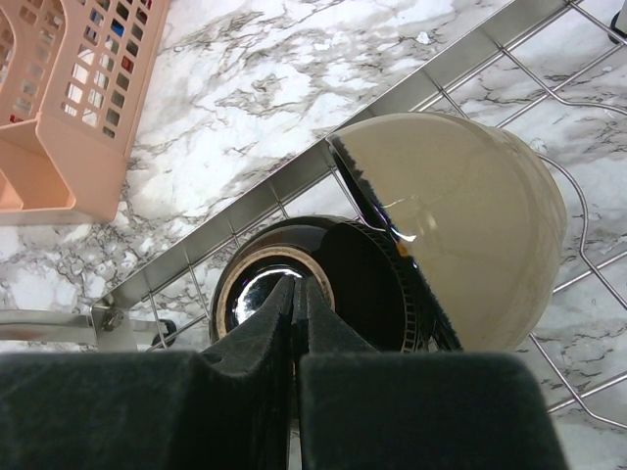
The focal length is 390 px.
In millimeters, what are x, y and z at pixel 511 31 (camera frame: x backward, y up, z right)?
(-253, 136, 130)

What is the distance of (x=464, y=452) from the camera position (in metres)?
0.030

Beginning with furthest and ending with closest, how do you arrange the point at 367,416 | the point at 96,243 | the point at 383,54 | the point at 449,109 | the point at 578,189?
the point at 96,243 > the point at 383,54 > the point at 449,109 > the point at 578,189 > the point at 367,416

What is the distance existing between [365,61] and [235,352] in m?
0.284

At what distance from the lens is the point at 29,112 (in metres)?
0.382

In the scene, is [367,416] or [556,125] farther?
[556,125]

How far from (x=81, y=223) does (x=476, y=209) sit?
0.401 meters

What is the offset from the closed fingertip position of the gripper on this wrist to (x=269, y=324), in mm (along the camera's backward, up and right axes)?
(53, -4, -4)

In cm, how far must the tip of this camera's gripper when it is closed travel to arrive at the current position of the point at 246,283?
3.0

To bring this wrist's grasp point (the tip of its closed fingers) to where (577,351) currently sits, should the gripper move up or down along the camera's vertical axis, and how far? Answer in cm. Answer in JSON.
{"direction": "down", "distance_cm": 4.1}

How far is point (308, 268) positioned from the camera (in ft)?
0.522

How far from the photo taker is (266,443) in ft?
0.215

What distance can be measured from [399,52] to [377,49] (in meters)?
0.019

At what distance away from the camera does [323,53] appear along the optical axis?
32.5cm

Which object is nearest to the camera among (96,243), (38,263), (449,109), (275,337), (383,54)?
(275,337)

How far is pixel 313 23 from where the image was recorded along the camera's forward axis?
33.9cm

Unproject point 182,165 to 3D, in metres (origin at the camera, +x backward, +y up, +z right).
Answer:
(-0.358, 0.066, -0.123)

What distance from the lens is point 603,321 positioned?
19.6cm

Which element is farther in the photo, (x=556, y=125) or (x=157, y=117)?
(x=157, y=117)

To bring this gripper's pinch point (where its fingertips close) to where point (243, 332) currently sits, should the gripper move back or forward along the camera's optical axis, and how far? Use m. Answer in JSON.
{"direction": "back", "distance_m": 0.058}

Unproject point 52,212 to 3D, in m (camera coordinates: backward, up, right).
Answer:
(-0.365, 0.023, -0.252)

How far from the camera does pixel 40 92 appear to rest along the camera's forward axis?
0.391 m

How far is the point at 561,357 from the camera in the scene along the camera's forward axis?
20.0 centimetres

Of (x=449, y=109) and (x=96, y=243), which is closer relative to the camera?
(x=449, y=109)

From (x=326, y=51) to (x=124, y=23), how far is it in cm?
22.3

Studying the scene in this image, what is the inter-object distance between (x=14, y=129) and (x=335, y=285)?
0.346m

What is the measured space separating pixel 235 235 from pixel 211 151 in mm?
91
